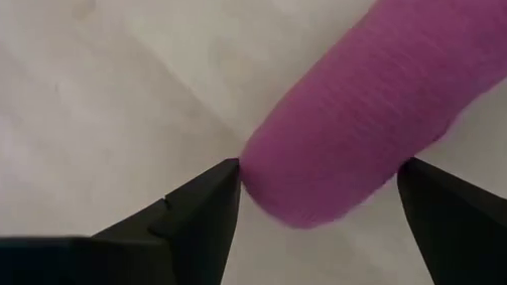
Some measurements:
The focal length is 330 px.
In the end effector's frame, what's the up/down move from the current aim to the pink tube at <386, 83>? Reply in plain English.
Shift 3.3 cm up to line up.

Sideways adjustment for the pink tube at <386, 83>? Reply in plain English.
1.6 cm to the right to line up with the pink tube at <386, 83>.

